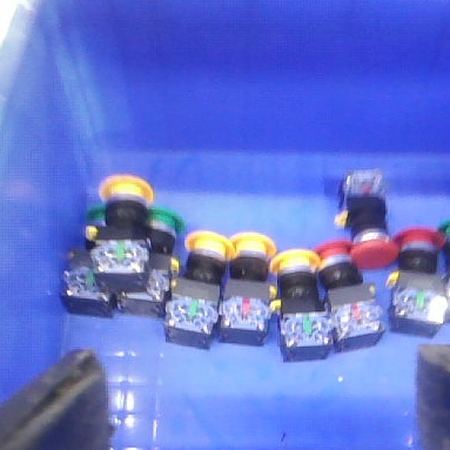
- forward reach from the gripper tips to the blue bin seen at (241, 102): 14.7 in.
